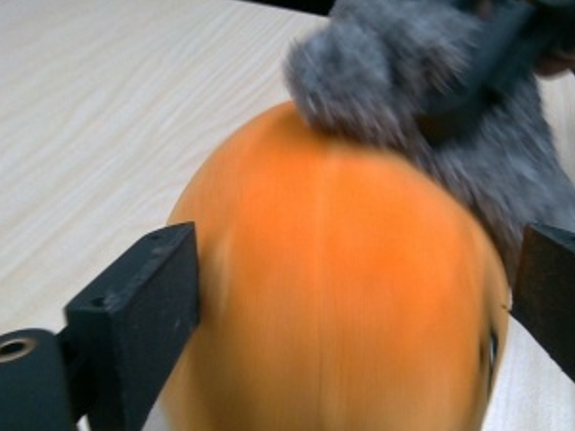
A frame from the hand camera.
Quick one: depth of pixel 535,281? ~8.5 cm.
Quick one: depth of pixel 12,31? ~41.6 cm.
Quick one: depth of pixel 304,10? ~49.0 cm.
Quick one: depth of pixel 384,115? ~11.6 cm.
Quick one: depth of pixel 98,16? ~44.3 cm.
